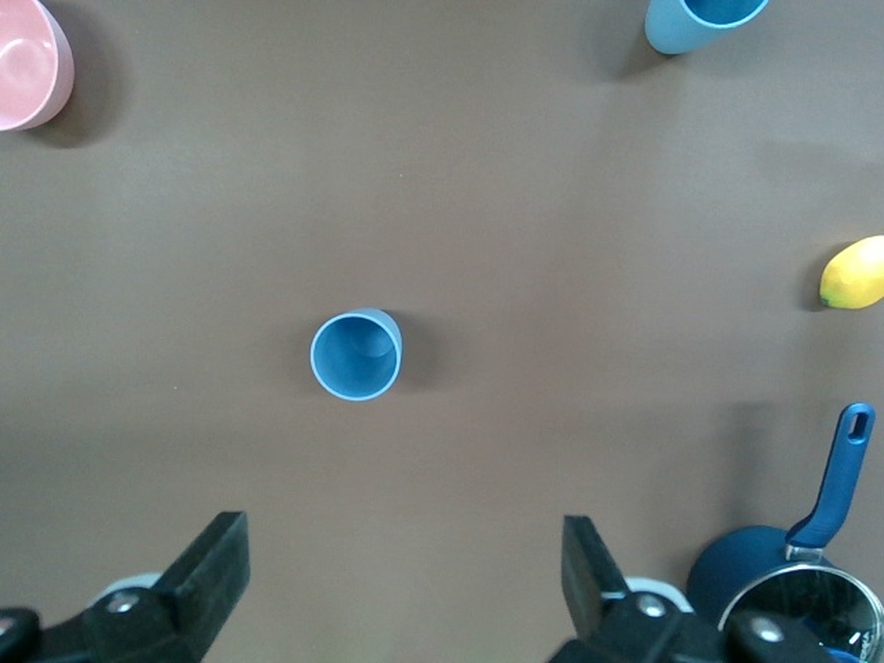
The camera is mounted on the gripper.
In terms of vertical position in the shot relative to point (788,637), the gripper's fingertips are further up.
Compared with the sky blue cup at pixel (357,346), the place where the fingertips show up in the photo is lower.
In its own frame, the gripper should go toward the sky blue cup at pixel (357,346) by 3.1 inches to the left and 0.0 inches up.
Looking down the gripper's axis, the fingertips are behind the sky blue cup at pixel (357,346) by 15.9 inches.
